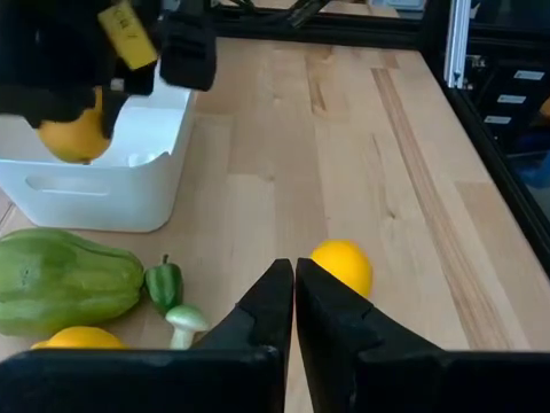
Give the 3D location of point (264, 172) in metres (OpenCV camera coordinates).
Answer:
(-0.011, -0.034, 0.373)

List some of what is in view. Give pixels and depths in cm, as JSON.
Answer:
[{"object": "held fruit", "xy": [75, 135], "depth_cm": 25.5}]

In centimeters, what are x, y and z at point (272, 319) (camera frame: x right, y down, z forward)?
(-0.1, 2.1, 6.9)

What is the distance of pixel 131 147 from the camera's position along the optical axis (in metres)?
0.38

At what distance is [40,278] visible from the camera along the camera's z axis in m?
0.22

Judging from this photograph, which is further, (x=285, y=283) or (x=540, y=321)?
(x=540, y=321)

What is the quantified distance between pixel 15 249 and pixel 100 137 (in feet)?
0.31

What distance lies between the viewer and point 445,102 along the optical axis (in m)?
0.49

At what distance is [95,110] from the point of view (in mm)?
249

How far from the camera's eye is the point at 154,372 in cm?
3.4

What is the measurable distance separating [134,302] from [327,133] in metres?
0.28

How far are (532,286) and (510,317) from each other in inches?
1.64

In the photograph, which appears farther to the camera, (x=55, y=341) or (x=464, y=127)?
(x=464, y=127)

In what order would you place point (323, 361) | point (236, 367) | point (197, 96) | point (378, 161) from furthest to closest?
point (197, 96)
point (378, 161)
point (323, 361)
point (236, 367)

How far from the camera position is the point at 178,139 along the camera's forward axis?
0.31 metres

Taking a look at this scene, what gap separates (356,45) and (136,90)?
17.81 inches

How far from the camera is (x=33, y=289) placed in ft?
0.70

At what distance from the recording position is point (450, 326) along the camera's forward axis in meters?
0.28
